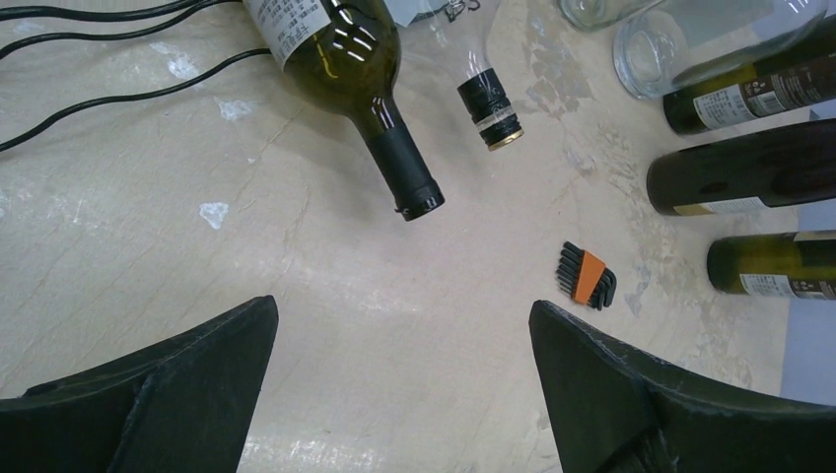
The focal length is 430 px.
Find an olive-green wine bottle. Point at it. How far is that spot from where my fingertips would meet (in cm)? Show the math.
Where the fingertips would meet: at (402, 309), depth ~ 14.8 cm
Olive-green wine bottle: at (779, 265), depth ~ 46.5 cm
Ahead = object depth - fingertip depth = 46.5 - 14.8 = 31.7 cm
Right of the fingertips ~ 40.1 cm
Down from the fingertips ~ 0.6 cm
Straight-line distance = sqrt(ahead**2 + right**2 + down**2) = sqrt(31.7**2 + 40.1**2 + 0.6**2) = 51.1 cm
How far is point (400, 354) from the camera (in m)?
0.326
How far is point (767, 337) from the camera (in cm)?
60.0
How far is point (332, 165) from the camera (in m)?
0.308
